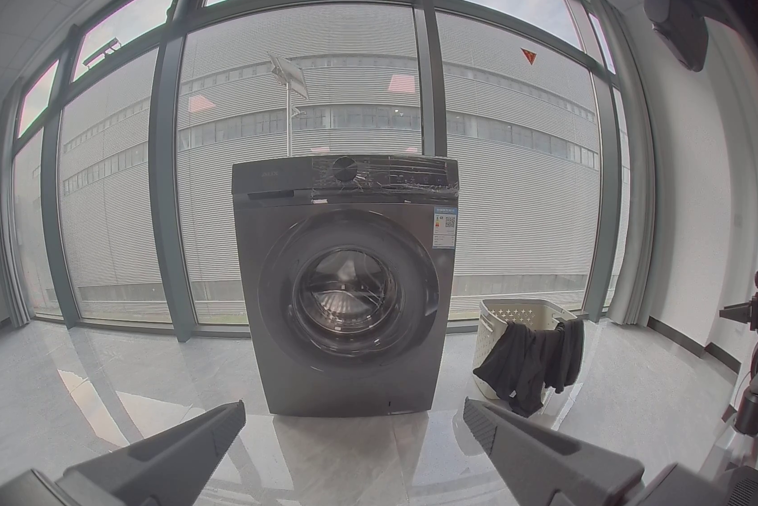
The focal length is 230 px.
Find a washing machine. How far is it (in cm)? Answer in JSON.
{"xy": [345, 242], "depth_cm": 57.4}
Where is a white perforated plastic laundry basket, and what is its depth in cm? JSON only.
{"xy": [539, 314], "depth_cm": 87.1}
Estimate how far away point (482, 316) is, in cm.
84.0
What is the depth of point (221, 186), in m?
1.11
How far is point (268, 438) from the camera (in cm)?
67.4
